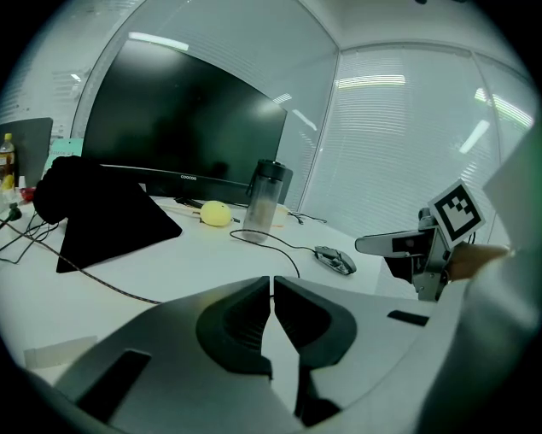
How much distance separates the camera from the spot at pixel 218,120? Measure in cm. The camera is separated from the spot at pixel 218,120 by 30.9 centimeters.
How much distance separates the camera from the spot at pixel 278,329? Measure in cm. The camera is separated from the spot at pixel 278,329 by 12.5 centimeters.
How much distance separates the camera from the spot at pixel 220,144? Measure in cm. The camera is separated from the spot at pixel 220,144 by 34.5 centimeters.
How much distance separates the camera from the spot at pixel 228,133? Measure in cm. The camera is separated from the spot at pixel 228,133 by 34.5 centimeters.
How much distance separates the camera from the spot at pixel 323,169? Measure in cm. The camera is separated from the spot at pixel 323,169 by 85.2 centimeters.
